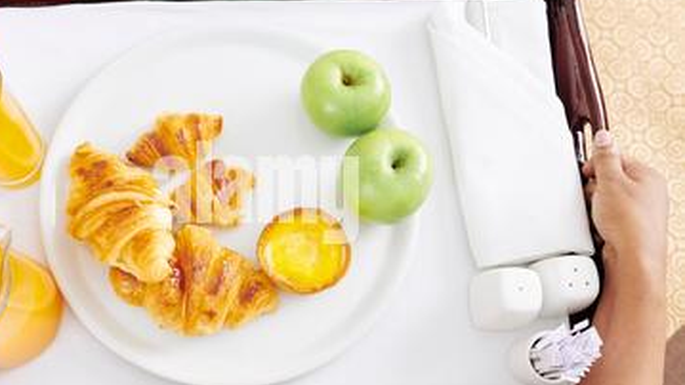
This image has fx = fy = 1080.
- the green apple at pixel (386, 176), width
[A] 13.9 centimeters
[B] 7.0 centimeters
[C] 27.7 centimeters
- B
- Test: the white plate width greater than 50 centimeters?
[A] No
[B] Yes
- A
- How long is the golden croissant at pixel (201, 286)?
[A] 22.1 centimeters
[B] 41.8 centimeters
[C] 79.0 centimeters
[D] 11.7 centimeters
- D
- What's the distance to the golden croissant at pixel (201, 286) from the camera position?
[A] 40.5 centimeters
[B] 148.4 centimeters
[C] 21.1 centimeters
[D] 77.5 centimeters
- D
